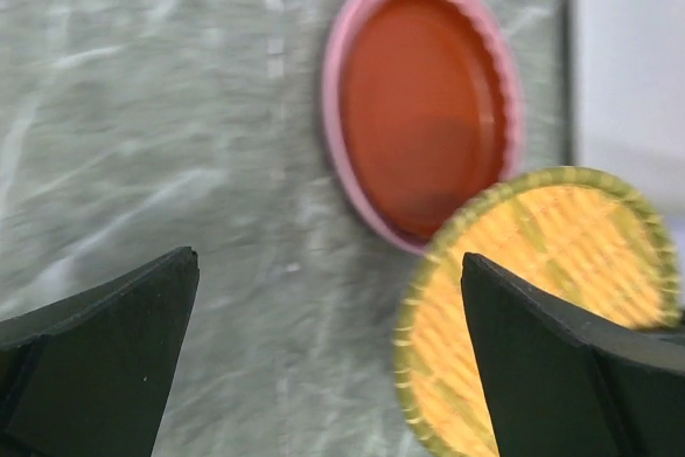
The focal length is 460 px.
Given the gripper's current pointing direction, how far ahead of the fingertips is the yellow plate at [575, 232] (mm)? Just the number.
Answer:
64
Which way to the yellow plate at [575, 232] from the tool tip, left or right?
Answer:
right
